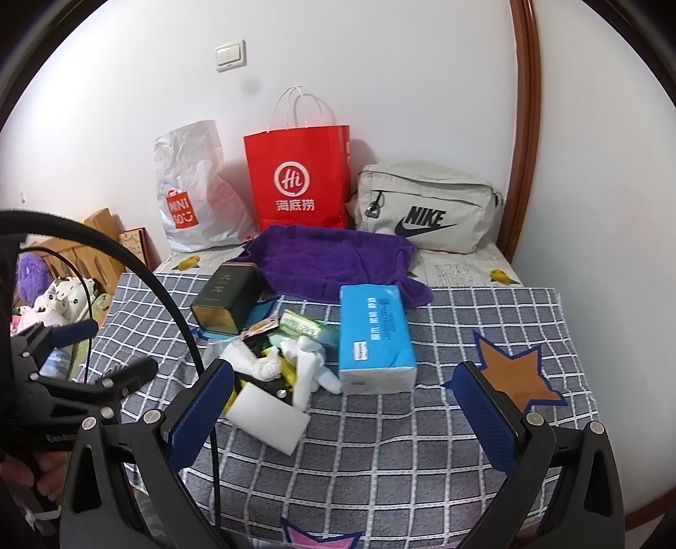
<question>As seen in the photo, which lies farther from the camera: the white sponge block or the purple towel?</question>
<answer>My answer is the purple towel.</answer>
<question>Depth check: which is nearer the camera, the blue pack or the grey pouch?</question>
<answer>The closer one is the blue pack.</answer>
<question>How wide is the blue pack from the gripper's point of view?</question>
<answer>It's about 9 centimetres across.</answer>
